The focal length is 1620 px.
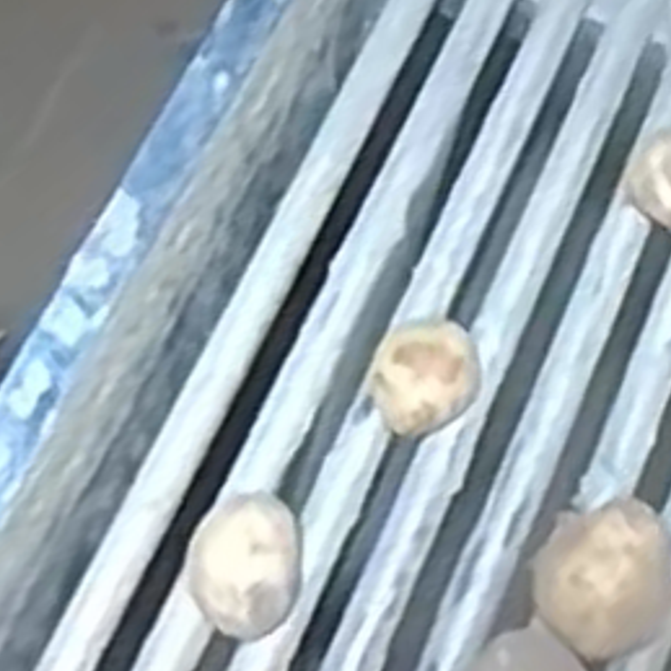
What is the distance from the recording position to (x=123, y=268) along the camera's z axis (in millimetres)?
608

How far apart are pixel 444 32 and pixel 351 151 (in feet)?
0.24

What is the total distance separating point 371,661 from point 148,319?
0.501 ft

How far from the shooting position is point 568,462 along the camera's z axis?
622 millimetres

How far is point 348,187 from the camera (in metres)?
0.67

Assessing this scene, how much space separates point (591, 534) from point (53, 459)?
0.635ft

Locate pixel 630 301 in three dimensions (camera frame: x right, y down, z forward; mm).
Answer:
(119, -13, 648)

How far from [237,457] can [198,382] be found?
0.04 m

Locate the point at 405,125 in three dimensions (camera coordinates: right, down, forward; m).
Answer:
(0.029, -0.089, 0.689)

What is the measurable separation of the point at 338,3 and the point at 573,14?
106 millimetres

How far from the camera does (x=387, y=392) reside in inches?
23.87

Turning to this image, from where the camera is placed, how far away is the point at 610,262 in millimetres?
655

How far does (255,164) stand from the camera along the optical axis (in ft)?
2.23

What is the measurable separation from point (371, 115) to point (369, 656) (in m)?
0.23

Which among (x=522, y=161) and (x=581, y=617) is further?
(x=522, y=161)

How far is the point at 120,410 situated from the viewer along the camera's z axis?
0.64 meters

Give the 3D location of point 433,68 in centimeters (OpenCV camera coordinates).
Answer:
(4.2, -11.6, 69.9)

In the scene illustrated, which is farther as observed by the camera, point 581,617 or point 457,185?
point 457,185

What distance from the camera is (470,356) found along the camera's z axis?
61.4 centimetres

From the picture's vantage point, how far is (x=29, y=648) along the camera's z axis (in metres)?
0.63
